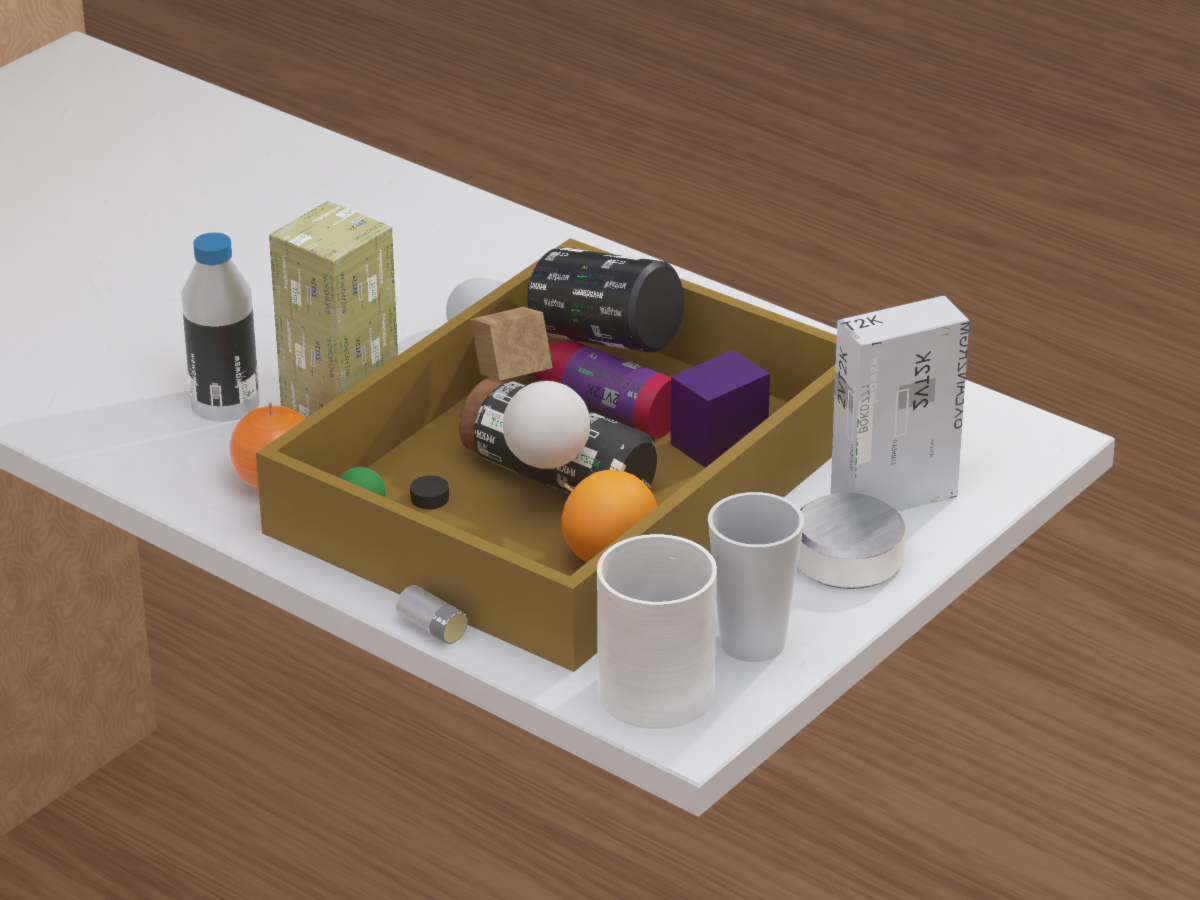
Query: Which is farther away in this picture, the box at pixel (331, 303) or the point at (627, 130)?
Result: the point at (627, 130)
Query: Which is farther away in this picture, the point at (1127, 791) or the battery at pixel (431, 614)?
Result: the point at (1127, 791)
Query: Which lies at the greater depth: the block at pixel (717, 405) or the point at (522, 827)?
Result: the point at (522, 827)
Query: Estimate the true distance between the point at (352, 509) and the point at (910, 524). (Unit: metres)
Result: approximately 0.43 m
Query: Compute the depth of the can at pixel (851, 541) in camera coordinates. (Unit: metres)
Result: approximately 2.47 m
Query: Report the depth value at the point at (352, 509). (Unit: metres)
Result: approximately 2.46 m
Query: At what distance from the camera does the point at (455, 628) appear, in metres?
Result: approximately 2.42 m
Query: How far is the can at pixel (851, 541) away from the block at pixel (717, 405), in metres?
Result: approximately 0.18 m
